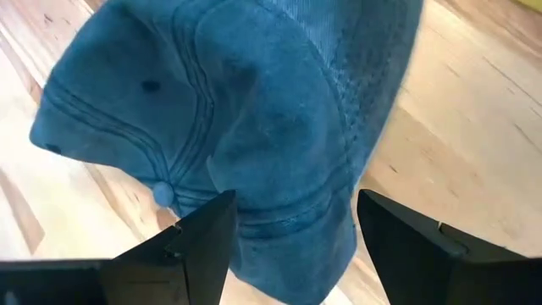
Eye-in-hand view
Prompt: In the approach direction, what's the distance between the fingertips and the hat at x=253, y=110? Round it.
Response: approx. 0.01m

Prompt: How far up or down in the gripper frame must the TCP shift to be aligned with the hat at x=253, y=110? Round it.
Response: up 0.03m

Prompt: Identify whether the hat at x=253, y=110 is left or right of the gripper in the image.
Response: left

